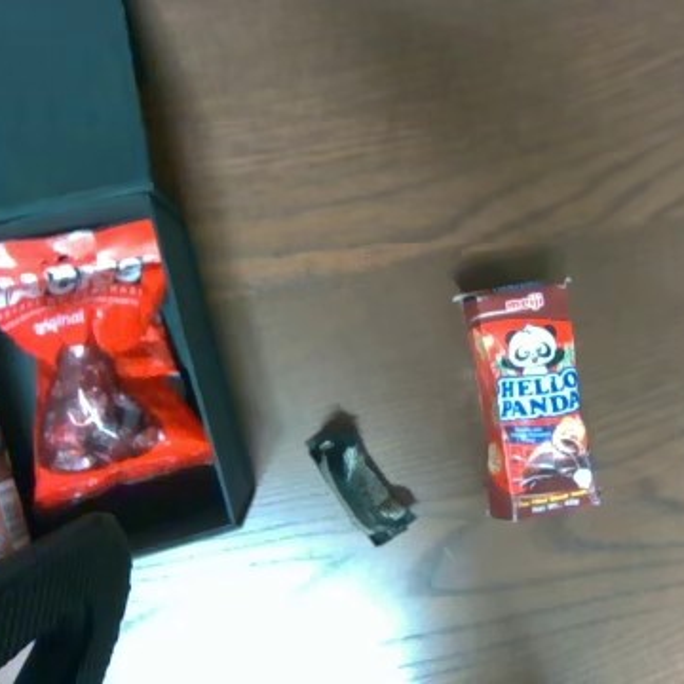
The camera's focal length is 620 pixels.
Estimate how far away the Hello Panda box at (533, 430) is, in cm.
38.3
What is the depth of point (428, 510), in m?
0.42
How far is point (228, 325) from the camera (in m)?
0.39
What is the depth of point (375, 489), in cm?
39.6
